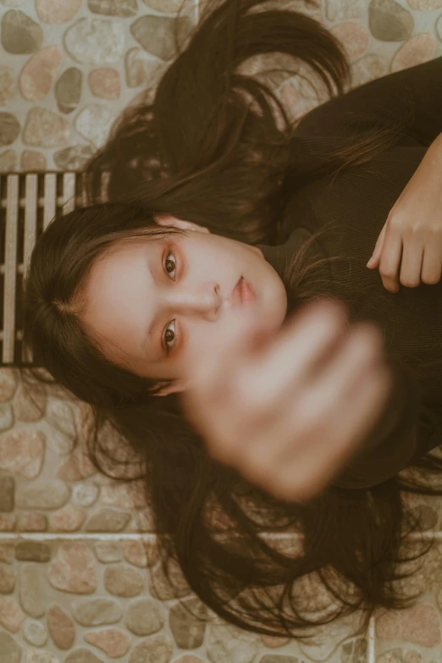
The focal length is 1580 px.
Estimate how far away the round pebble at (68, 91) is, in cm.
153.2
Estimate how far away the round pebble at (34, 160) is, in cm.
153.4
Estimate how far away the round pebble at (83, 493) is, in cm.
151.2
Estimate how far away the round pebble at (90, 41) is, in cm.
153.1
